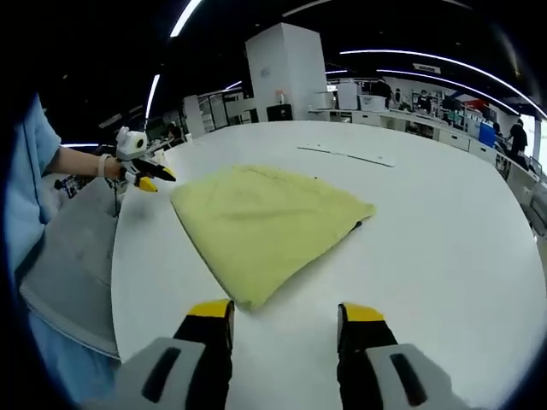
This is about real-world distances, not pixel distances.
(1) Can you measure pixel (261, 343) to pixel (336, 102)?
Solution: 280.6 cm
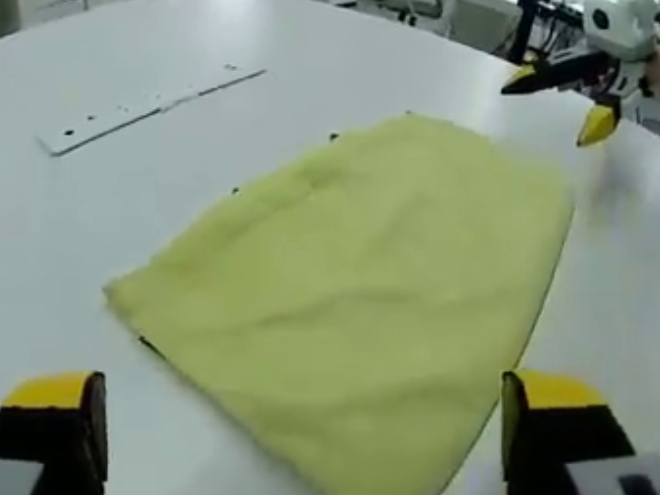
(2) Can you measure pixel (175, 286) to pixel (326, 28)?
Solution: 62.2 cm
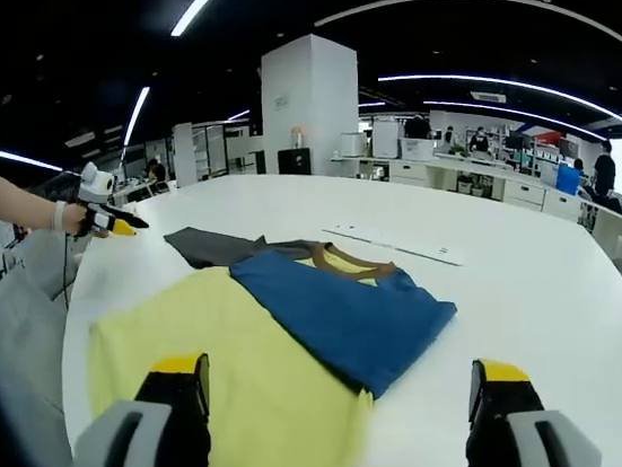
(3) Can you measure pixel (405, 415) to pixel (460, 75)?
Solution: 516.0 cm
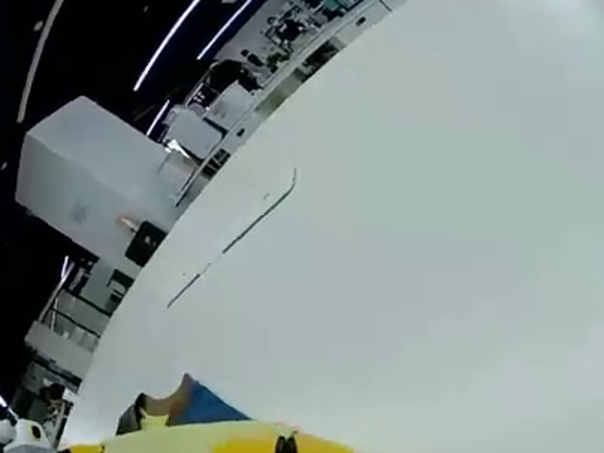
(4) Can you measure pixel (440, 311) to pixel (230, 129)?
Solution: 234.9 cm
